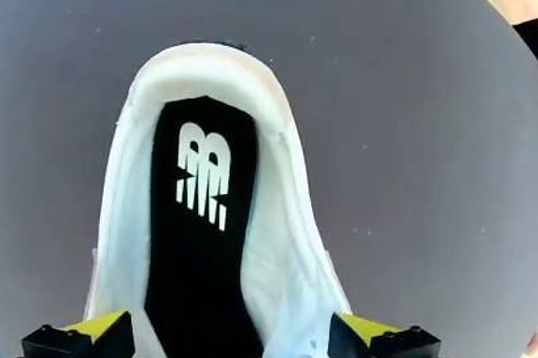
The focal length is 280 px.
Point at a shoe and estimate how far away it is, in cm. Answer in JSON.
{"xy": [260, 154], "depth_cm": 14.2}
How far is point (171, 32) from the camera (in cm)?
17.0
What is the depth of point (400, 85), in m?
0.19
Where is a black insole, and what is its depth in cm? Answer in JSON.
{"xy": [204, 231], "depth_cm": 16.0}
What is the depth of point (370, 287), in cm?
22.0
